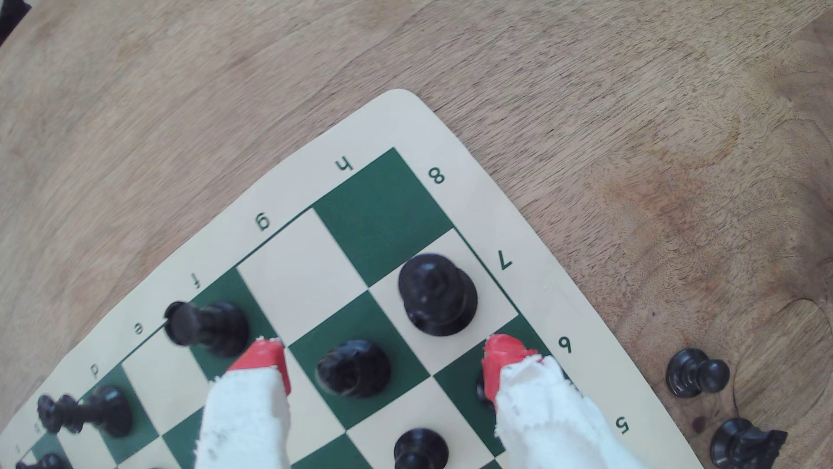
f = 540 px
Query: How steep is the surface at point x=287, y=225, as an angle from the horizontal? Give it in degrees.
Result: 2
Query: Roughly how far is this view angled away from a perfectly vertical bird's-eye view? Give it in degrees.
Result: 13
